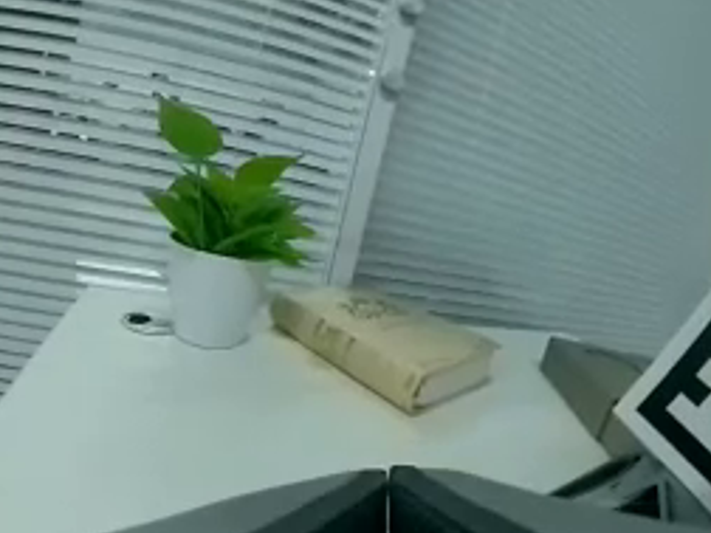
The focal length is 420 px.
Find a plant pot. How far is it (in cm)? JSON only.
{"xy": [218, 294], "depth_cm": 37.3}
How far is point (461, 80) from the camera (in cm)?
59.2
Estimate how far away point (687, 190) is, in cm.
87.4
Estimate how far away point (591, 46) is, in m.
0.663
